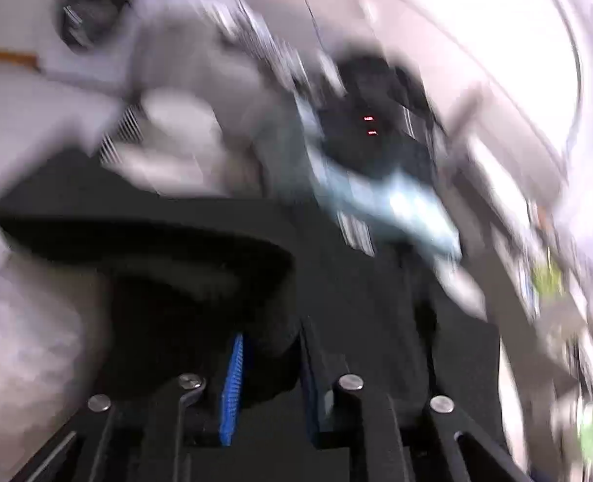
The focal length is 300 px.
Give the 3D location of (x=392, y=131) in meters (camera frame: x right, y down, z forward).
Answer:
(0.263, -0.295, 0.744)

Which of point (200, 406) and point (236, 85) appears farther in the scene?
point (236, 85)

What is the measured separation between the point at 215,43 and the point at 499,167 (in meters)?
2.900

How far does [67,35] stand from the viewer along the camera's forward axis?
3.191 feet

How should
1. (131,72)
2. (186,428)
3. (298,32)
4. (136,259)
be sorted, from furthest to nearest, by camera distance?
(298,32) → (131,72) → (136,259) → (186,428)

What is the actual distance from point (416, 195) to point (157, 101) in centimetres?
110.4

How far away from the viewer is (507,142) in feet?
8.029

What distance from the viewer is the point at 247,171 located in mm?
1321

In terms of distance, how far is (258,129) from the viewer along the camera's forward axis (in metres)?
1.375

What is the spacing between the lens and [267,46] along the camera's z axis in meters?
1.285

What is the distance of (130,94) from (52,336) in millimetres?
1734

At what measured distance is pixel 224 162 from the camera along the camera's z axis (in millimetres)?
1288

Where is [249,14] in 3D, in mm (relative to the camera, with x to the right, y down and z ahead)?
(-206, -1109, 1142)

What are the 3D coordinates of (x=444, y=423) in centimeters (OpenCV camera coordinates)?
(3.7, 4.3, 5.6)

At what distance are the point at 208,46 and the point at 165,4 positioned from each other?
29.3 centimetres

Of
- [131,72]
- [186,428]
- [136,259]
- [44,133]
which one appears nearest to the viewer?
[186,428]

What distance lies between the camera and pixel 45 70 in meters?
1.123

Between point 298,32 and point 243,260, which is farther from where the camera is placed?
point 298,32

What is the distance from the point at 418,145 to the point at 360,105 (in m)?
0.210

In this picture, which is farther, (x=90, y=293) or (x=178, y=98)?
(x=178, y=98)

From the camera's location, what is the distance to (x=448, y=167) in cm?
242.4

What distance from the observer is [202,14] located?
966 millimetres

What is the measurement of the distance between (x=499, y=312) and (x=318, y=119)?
926mm
